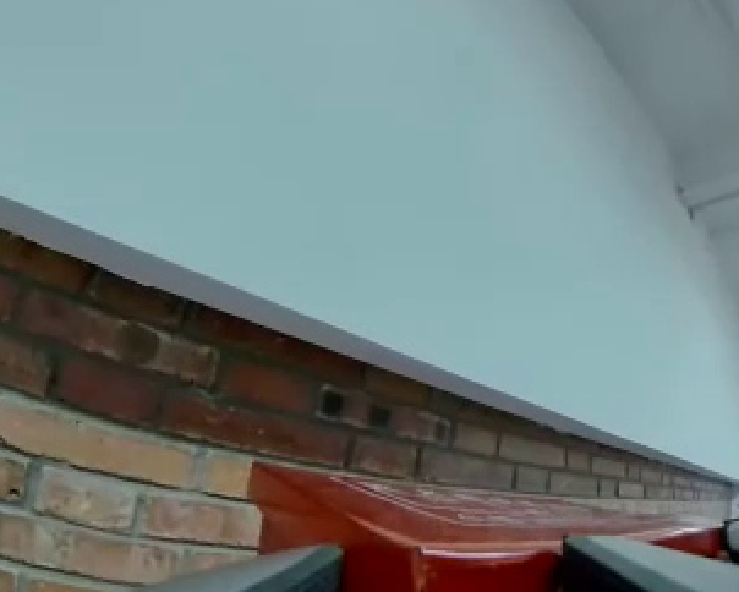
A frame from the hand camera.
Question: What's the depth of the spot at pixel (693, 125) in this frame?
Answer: 146.3 centimetres.

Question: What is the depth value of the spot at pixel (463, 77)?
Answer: 64.3 centimetres.

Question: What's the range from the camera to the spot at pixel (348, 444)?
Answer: 48.0 centimetres.

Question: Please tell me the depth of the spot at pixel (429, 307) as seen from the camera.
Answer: 45.5 centimetres.

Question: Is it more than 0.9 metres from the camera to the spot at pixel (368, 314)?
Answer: No.

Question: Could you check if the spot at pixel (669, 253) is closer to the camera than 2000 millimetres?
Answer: Yes.

